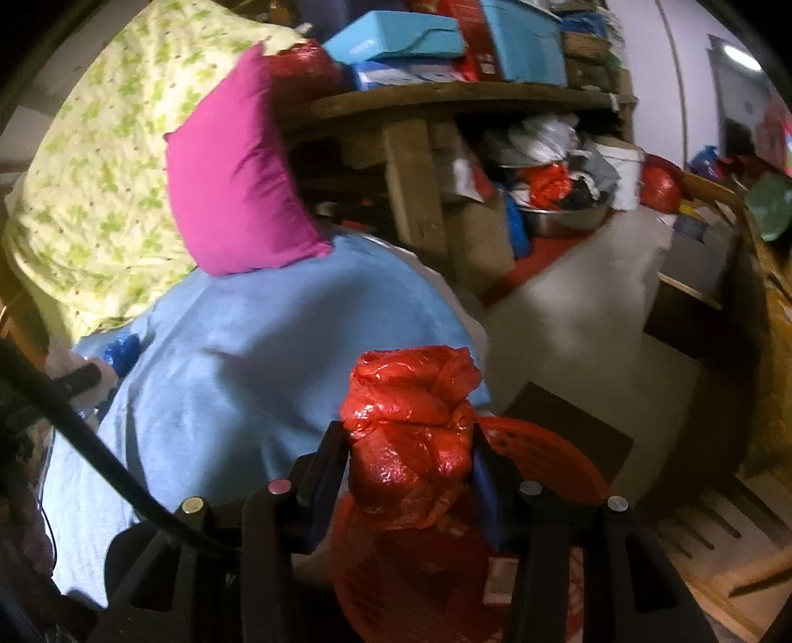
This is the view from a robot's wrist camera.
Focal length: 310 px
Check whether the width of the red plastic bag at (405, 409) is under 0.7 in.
No

